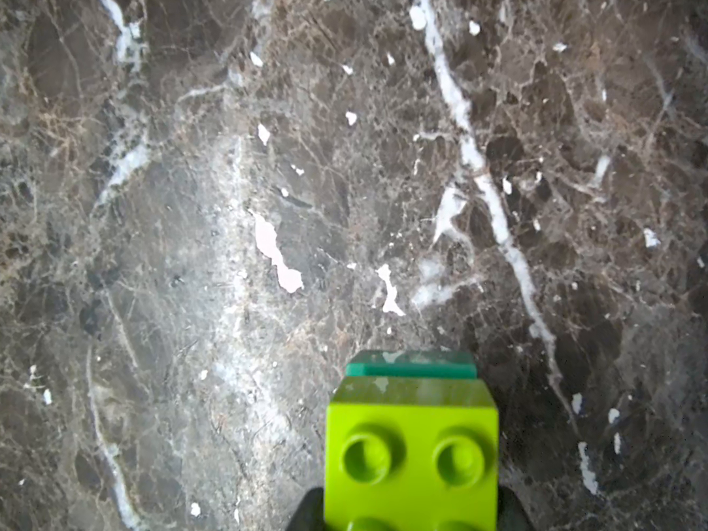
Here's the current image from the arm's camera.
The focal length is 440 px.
Of the lime brick at x=410, y=462 and point x=420, y=133, the one in front from the camera's view is the lime brick at x=410, y=462.
Between point x=421, y=489 and point x=82, y=280, the one more in the foreground is point x=421, y=489.
In camera coordinates, point x=408, y=73 has a depth of sixteen centimetres.
Along the camera's viewing axis, point x=267, y=420 is seventeen centimetres out.
